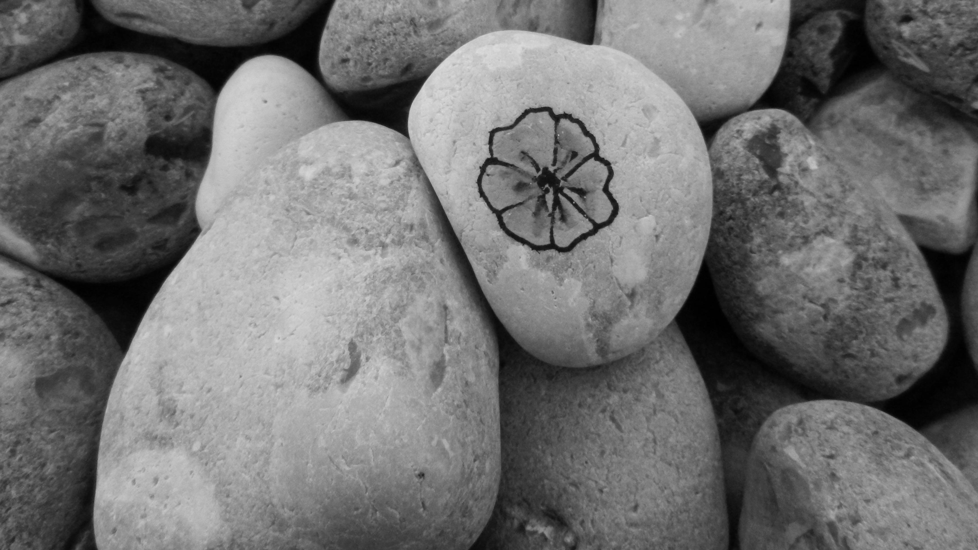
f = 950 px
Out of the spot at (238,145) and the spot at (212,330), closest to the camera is the spot at (212,330).
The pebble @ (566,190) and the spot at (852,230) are 0.06m apart.
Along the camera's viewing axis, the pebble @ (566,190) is 0.17m out.
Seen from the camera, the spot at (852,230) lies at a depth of 0.19m.
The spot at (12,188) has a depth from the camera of 0.19m.
